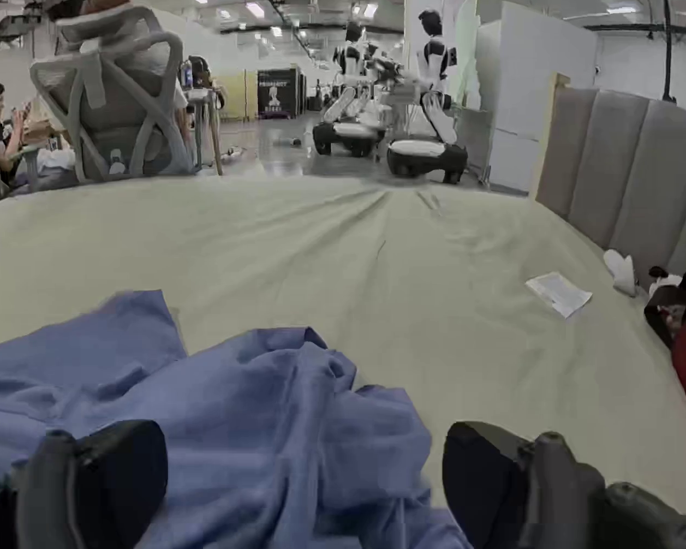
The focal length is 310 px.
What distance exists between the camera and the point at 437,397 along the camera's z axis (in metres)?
0.241

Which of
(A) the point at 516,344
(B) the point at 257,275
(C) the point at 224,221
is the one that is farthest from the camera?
(C) the point at 224,221

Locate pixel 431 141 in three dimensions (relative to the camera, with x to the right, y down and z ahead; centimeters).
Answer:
(81.1, -117.8, 255.1)

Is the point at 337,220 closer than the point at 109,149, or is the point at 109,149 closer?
the point at 337,220

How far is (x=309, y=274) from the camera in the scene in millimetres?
380

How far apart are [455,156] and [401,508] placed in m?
2.728

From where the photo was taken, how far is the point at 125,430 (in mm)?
70

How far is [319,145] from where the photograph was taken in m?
3.288

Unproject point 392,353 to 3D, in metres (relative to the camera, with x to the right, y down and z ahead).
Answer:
(0.046, 0.073, 0.280)

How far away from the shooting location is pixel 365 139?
3.243 meters

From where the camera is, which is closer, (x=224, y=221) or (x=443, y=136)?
(x=224, y=221)

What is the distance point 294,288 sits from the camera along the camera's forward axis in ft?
1.161

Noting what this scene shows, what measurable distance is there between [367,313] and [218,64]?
7535 millimetres

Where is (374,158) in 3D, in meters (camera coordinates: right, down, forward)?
(0.364, -1.285, 3.306)

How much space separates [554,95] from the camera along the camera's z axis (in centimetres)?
63.4

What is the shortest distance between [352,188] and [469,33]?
11.102ft

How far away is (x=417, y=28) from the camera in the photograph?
4.120m

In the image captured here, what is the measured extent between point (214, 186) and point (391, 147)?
2.249 m

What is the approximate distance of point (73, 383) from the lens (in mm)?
190

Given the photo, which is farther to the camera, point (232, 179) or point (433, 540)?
point (232, 179)

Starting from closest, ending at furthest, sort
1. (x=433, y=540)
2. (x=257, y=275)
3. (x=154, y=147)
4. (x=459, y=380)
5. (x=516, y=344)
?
(x=433, y=540)
(x=459, y=380)
(x=516, y=344)
(x=257, y=275)
(x=154, y=147)

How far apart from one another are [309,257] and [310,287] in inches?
2.77

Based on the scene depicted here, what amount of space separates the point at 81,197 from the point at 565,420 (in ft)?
3.502
